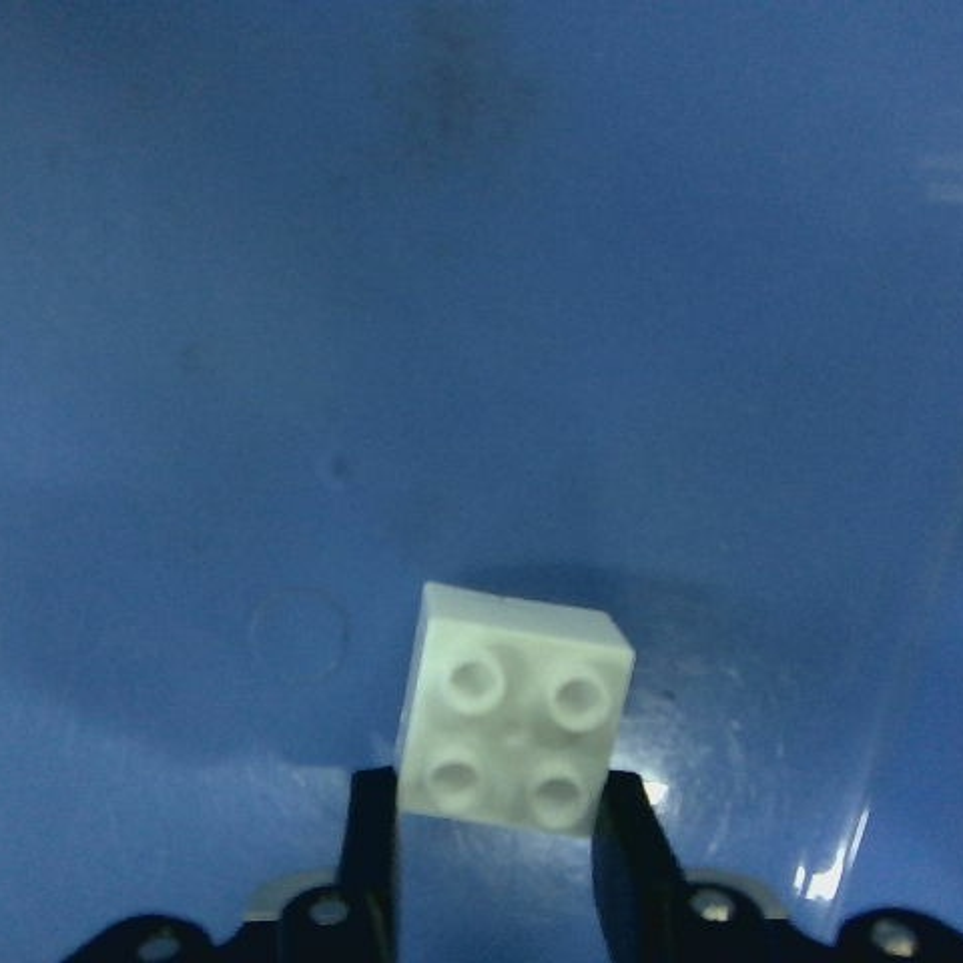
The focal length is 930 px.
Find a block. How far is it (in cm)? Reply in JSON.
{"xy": [518, 683], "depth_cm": 14.2}
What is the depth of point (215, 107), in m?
0.149
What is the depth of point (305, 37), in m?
0.149
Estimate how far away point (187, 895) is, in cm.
16.4
